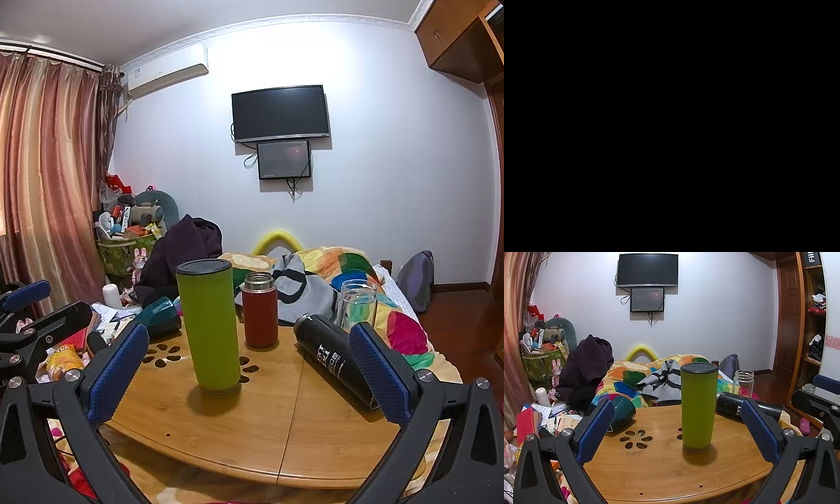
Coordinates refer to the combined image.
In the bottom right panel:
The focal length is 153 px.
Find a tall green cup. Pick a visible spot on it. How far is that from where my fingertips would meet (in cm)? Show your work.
Where the fingertips would meet: pixel (678, 396), depth: about 13.1 cm
Tall green cup: pixel (698, 407), depth: about 24.5 cm
Ahead = object depth - fingertip depth = 24.5 - 13.1 = 11.4 cm
Right of the fingertips: about 3.4 cm
Down from the fingertips: about 5.0 cm
Straight-line distance = sqrt(ahead^2 + right^2 + down^2) = sqrt(11.4^2 + 3.4^2 + 5.0^2) = 12.9 cm
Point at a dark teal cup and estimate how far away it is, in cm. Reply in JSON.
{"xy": [621, 412], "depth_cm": 34.2}
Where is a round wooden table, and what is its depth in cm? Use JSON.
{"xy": [658, 469], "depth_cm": 22.6}
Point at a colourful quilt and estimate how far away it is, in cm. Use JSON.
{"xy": [633, 374], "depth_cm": 93.5}
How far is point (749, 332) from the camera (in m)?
2.174
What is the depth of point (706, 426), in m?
0.256
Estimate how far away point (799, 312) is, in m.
1.682
